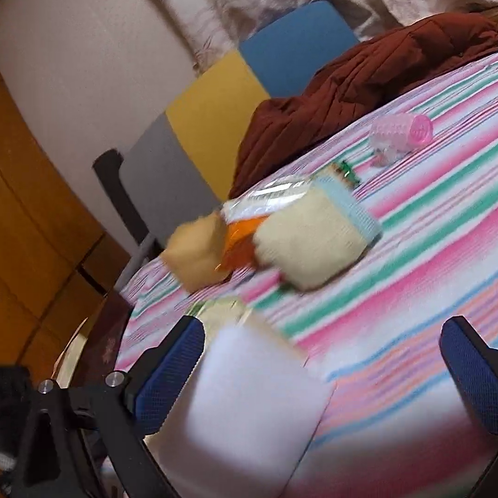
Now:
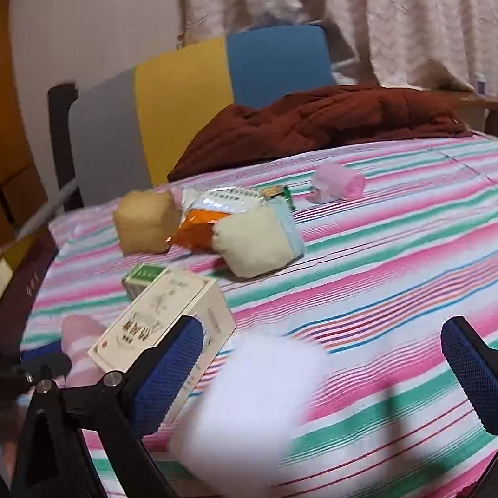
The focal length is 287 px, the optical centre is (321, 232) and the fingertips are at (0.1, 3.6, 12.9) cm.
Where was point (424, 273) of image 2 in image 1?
out of view
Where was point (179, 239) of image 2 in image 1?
[230, 261]
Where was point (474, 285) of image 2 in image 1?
out of view
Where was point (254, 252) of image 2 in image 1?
[310, 252]
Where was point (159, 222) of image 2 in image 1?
[209, 249]
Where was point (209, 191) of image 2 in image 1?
[248, 196]
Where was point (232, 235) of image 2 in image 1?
[275, 239]
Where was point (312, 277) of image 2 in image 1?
[397, 262]
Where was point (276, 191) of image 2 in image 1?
[332, 169]
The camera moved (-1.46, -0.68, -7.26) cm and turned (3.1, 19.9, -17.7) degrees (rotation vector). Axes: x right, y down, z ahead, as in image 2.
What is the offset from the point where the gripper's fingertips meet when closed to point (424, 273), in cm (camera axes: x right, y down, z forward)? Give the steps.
In image 1: out of view, so can't triangulate
Depth ~ 23.4 cm
Right of the camera ~ 8.9 cm
Down from the camera ~ 3.5 cm
From the fingertips = (right, down, depth) - fingertips = (8.9, 3.5, 23.4) - (0.1, 3.6, 12.9) = (8.8, -0.1, 10.5) cm
Is that point where the fingertips would close? no
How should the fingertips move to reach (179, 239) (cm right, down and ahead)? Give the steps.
In image 1: (230, 261)
Lens distortion: too large to triangulate
Depth ~ 27.1 cm
Right of the camera ~ -14.8 cm
Down from the camera ~ 0.7 cm
From the fingertips = (right, down, depth) - fingertips = (-14.8, 0.7, 27.1) - (0.1, 3.6, 12.9) = (-14.9, -2.9, 14.2) cm
Is that point where the fingertips would close? no
